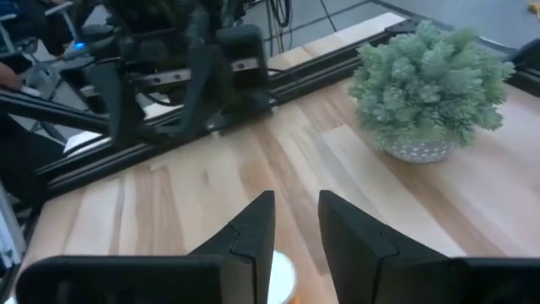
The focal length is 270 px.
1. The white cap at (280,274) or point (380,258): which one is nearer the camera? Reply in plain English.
Checking the white cap at (280,274) against point (380,258), the one with less depth is point (380,258).
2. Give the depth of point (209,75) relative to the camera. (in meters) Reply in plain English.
In this image, the depth of point (209,75) is roughly 0.222 m.
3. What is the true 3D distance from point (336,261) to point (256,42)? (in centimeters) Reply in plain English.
Taking depth into account, point (336,261) and point (256,42) are 19.7 cm apart.
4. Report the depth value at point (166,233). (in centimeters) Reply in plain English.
The z-distance from the camera to point (166,233) is 34.8 cm.
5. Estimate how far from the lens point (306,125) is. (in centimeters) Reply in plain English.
Point (306,125) has a depth from the camera of 42.7 cm.
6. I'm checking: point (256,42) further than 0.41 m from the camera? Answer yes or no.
No.
